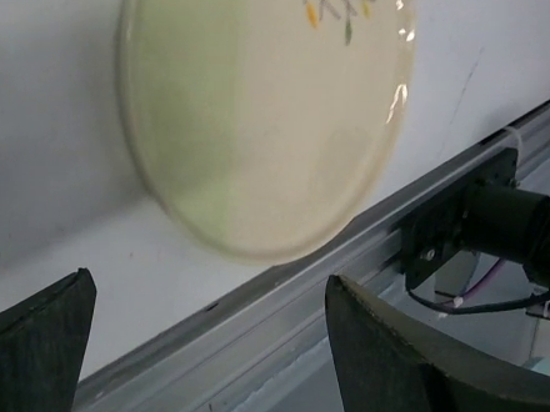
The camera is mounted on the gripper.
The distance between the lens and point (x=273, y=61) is 10.2 inches.
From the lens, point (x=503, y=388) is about 2.7 inches away.
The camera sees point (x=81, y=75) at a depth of 7.3 inches.
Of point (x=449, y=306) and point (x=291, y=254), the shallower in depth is point (x=291, y=254).
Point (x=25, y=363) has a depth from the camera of 3.7 inches.
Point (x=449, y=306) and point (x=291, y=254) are 9.9 inches apart.
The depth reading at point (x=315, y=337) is 13.9 inches.
